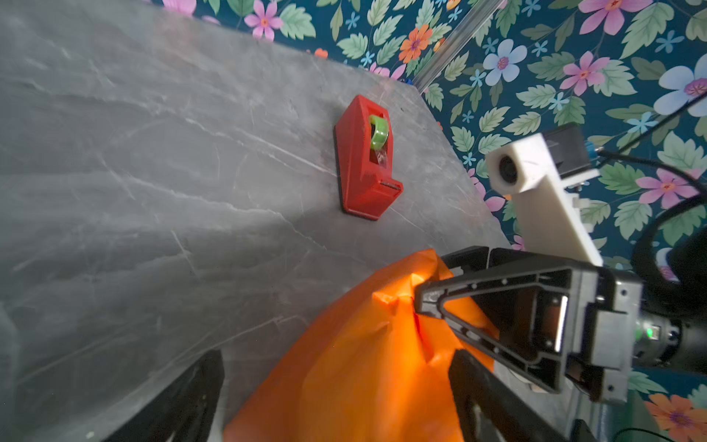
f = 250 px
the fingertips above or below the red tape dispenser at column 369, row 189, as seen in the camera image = below
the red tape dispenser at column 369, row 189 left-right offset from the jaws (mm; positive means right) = +39
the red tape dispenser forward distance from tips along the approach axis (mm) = 220
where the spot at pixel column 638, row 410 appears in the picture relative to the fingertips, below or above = below
